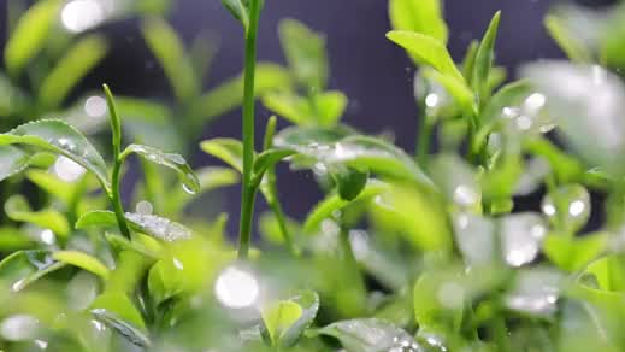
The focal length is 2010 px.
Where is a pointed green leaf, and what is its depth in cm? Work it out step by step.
Location: (60, 145)
Edge pixels: (3, 132), (107, 165)
Apparent size = √((107 - 3)² + (165 - 132)²) = 109 px
Actual size ≈ 2.5 cm
Depth = focal length · actual size / apparent size = 2010 · 2.5 / 109 = 46.1 cm
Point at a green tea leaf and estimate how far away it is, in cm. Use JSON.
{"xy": [590, 112], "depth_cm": 39.7}
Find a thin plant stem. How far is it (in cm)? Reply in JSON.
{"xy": [247, 113], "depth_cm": 46.4}
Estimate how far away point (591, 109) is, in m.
0.40
